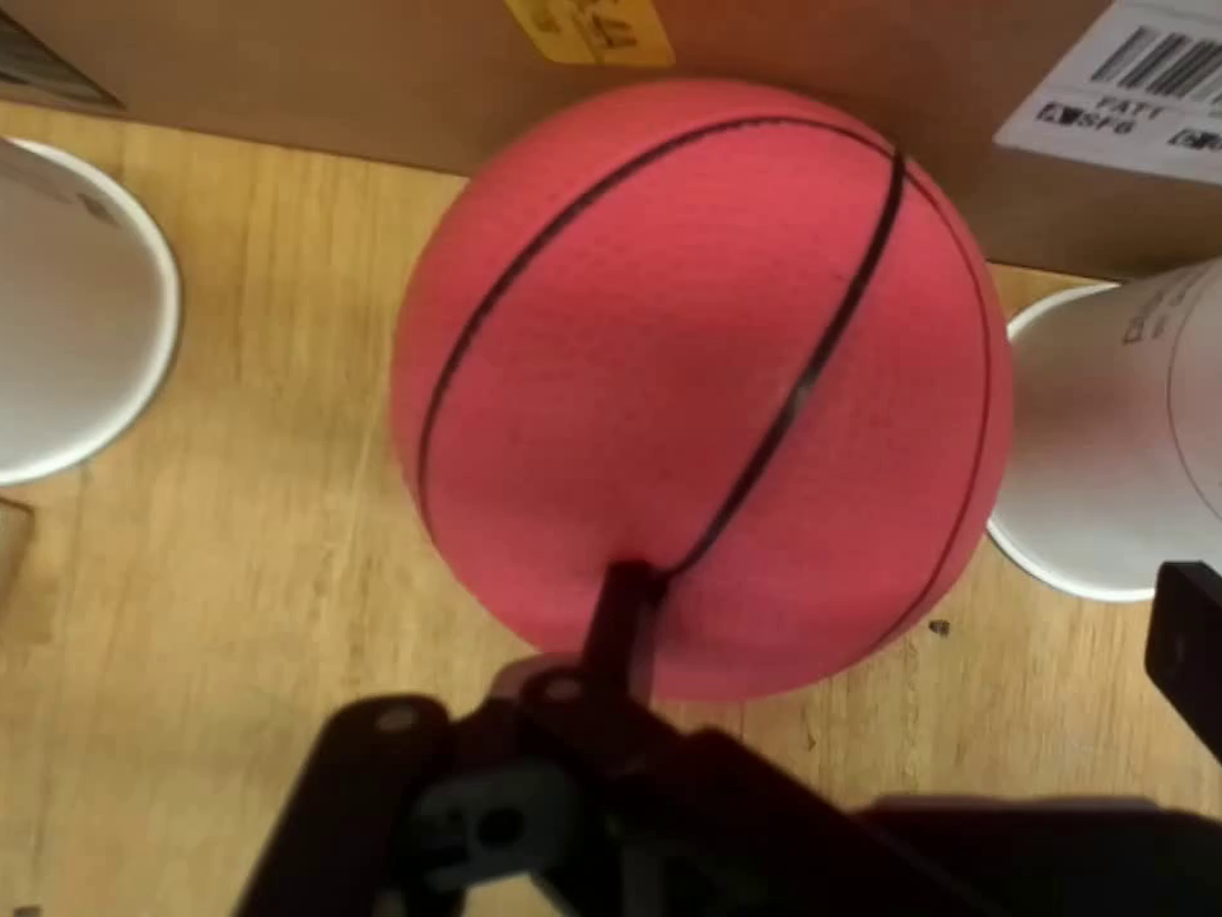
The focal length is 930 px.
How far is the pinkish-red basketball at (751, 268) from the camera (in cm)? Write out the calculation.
Actual size ≈ 8.0 cm
Opposite edges: (634, 557), (819, 104)
Apparent size = sqrt((819 - 634)^2 + (557 - 104)^2) = 489 px
Distance = focal length * actual size / apparent size = 930 * 8.0 / 489 = 15.2 cm
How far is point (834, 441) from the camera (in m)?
0.143
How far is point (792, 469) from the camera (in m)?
0.143
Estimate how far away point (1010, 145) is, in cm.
18.2
